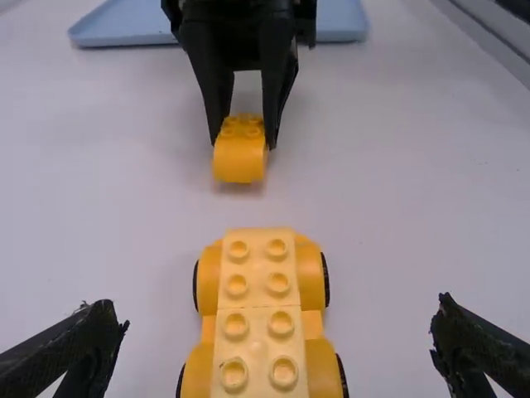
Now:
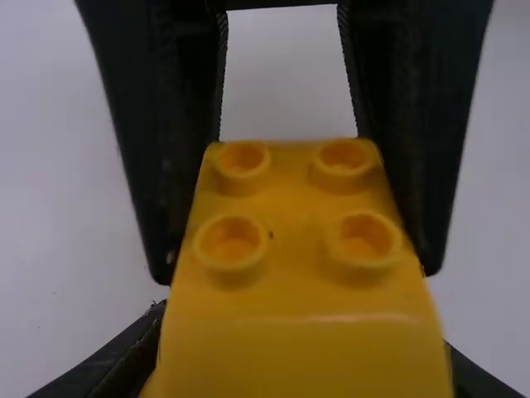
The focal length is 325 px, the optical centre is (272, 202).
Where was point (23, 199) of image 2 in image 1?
[73, 250]
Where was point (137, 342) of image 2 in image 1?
on the gripper
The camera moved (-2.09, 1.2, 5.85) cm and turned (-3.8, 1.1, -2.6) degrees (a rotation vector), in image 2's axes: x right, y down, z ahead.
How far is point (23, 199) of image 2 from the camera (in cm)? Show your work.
Match in image 1: (73, 250)
Lens distortion: small
Corrected for the turn = (73, 250) rotated by (3.8, -1.1, 2.6) degrees = (64, 219)
Shift in x = 64 - 23 = 41 px
Pixels from centre = 64 - 272 = -208 px
Depth = (focal length · move right - pixels from centre · move ahead) / shift = (325 · (-2.09) - (-208) · 5.85) / 41 = (-679.25 - (-1216.8)) / 41 = 537.55 / 41 = 13.1 cm
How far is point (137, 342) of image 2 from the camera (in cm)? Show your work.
Match in image 1: it moves with the camera, so can't triangulate
Estimated depth ≈ 6.6 cm
